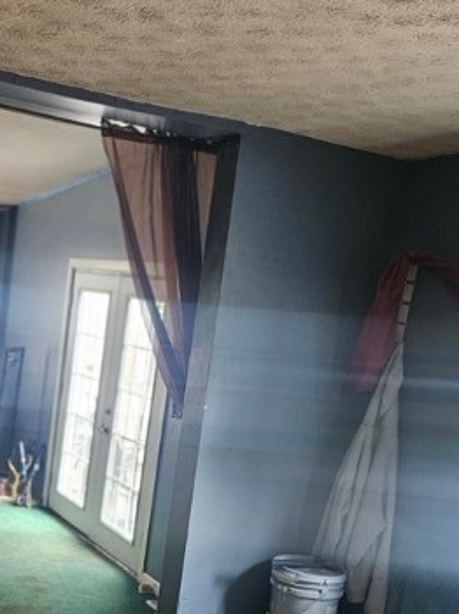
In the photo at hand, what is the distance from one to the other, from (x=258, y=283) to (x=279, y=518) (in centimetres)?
121

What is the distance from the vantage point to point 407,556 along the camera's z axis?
4.18m

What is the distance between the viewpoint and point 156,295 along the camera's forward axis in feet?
14.1

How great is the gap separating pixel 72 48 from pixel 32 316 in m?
4.64

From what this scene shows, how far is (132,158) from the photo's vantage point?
4.22m

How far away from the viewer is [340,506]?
14.1 ft

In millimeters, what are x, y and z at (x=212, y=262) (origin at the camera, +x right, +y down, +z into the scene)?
(-85, -207, 4304)

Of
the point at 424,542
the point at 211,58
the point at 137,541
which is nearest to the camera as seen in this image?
the point at 211,58

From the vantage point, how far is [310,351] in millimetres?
4502

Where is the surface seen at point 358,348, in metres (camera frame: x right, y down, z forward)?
(0.65, 0.22, 4.50)

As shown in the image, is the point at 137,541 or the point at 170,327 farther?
the point at 137,541

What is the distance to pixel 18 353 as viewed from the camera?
775 centimetres

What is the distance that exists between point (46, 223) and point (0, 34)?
14.2 ft

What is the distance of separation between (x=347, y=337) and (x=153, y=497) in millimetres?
1615

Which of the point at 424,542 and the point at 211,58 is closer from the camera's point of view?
the point at 211,58

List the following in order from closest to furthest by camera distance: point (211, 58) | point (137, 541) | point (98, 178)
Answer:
point (211, 58) < point (137, 541) < point (98, 178)

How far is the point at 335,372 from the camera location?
15.0ft

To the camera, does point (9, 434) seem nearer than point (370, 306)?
No

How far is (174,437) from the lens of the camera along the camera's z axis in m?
5.17

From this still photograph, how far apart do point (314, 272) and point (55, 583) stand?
2327 mm

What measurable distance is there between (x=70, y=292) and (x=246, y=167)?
9.51 ft

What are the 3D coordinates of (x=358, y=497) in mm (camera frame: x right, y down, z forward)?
(635, 941, 4270)

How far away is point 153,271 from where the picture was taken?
168 inches
